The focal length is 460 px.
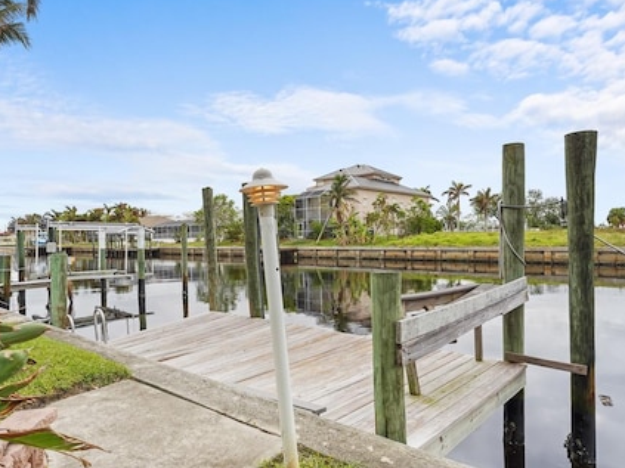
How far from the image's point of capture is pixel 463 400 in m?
4.00

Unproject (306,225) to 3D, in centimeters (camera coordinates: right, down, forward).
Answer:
(-62, -88, 4588)

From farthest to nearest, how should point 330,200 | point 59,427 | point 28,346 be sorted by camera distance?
point 330,200 > point 28,346 > point 59,427

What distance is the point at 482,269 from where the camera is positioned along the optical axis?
2512cm

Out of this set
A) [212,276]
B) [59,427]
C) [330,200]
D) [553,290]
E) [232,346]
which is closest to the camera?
[59,427]

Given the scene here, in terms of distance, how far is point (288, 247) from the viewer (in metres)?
35.6

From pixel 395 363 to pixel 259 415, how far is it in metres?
0.91

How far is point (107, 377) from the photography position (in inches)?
138

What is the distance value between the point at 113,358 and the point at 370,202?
39.5 m

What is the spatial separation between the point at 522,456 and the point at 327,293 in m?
13.4

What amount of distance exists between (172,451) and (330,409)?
171 cm

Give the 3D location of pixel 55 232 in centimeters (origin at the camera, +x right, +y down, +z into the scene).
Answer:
(-970, -5, 1701)

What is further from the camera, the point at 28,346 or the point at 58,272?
the point at 58,272

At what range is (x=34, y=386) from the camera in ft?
10.7

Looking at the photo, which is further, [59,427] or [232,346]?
[232,346]

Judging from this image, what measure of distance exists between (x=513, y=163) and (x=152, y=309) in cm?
1436

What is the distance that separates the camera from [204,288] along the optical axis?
22143 mm

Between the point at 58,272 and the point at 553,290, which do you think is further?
the point at 553,290

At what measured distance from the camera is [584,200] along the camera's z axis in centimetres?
415

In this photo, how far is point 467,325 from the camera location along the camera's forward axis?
12.6 ft

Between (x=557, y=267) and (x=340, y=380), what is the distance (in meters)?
23.2

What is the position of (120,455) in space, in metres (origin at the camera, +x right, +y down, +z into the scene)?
(-0.98, 1.13, 2.29)

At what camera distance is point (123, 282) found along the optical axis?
24.3m
